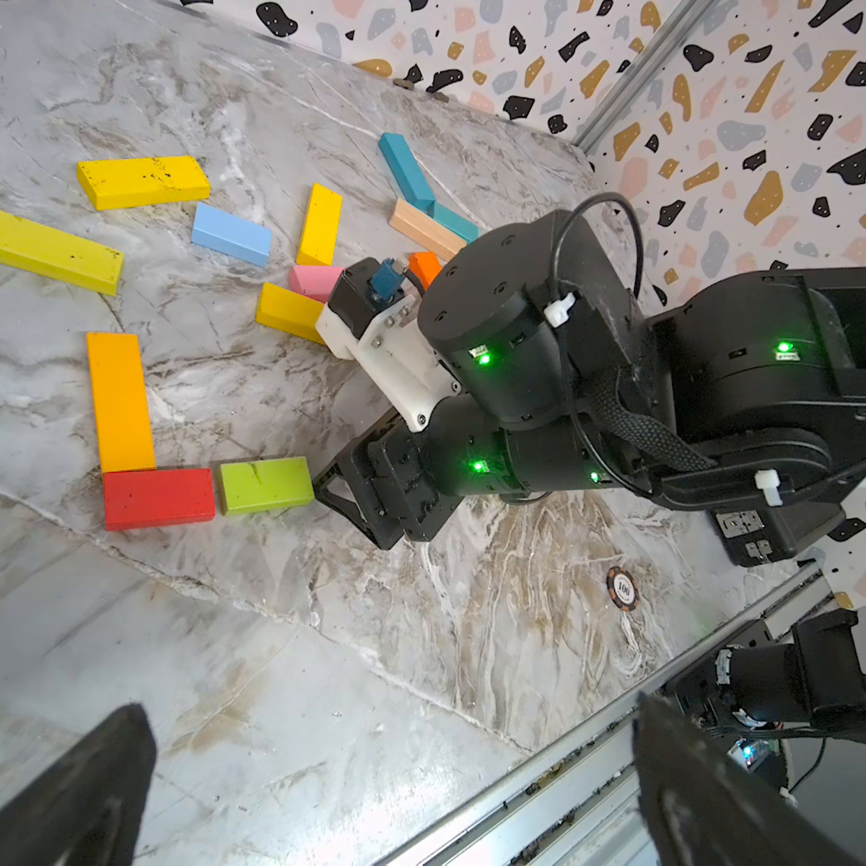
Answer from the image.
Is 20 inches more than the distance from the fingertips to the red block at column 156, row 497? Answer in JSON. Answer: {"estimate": true}
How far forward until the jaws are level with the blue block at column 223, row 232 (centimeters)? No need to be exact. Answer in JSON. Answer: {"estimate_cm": 36}
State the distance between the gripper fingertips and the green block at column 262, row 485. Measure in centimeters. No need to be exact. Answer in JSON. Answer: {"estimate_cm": 25}
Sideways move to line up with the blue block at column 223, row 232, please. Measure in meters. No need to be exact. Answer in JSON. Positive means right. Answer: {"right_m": -0.13}
